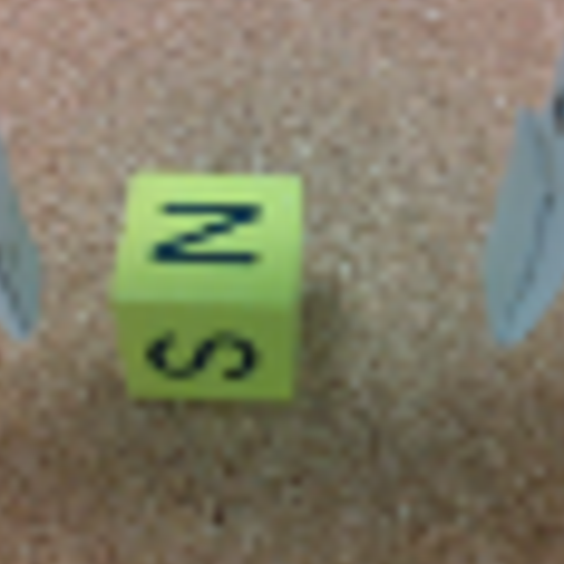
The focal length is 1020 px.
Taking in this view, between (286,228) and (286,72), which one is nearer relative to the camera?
(286,228)

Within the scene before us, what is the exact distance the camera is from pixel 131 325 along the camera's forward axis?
7.62 inches

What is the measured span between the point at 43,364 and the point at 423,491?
85 mm

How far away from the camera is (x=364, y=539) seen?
7.72 inches

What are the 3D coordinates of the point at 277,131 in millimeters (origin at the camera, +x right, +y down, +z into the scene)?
(-1, -40, 268)

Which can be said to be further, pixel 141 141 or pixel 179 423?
pixel 141 141

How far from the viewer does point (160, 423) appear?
213mm

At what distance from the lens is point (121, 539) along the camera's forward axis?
196 mm

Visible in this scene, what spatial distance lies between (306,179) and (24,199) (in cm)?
7.0

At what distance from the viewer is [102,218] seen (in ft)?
0.814

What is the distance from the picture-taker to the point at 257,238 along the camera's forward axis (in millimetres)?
196

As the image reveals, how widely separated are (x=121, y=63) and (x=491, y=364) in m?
0.135

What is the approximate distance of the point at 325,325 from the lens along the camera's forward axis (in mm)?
228

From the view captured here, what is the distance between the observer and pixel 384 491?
203 millimetres

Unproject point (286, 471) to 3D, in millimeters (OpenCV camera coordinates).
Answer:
(1, 38, 205)

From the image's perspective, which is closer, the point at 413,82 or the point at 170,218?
the point at 170,218

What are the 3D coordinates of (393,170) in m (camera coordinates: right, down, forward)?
(0.028, -0.028, 0.259)

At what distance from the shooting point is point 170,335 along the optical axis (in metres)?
0.195

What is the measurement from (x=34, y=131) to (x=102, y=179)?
0.026 meters

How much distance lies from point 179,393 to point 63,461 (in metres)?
0.027

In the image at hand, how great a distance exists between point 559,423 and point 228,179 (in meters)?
0.085
